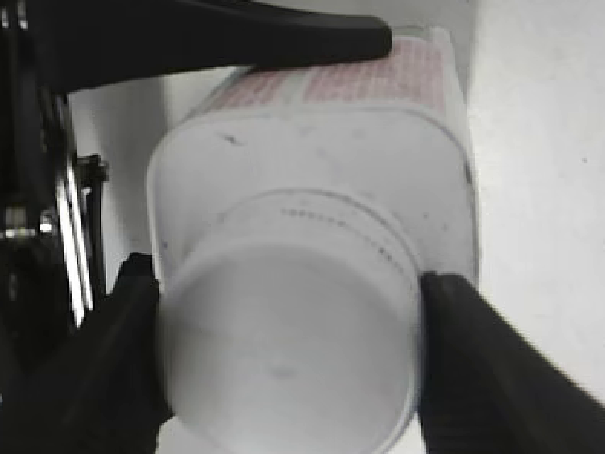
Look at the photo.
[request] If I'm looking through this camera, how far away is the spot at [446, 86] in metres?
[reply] 0.145 m
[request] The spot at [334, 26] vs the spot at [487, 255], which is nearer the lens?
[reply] the spot at [334, 26]
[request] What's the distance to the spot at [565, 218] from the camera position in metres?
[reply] 0.218 m
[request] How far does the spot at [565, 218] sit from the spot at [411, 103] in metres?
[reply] 0.116 m
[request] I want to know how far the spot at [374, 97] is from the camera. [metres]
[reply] 0.122 m
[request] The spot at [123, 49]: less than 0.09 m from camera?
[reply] no
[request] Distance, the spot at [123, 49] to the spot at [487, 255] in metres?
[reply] 0.133 m
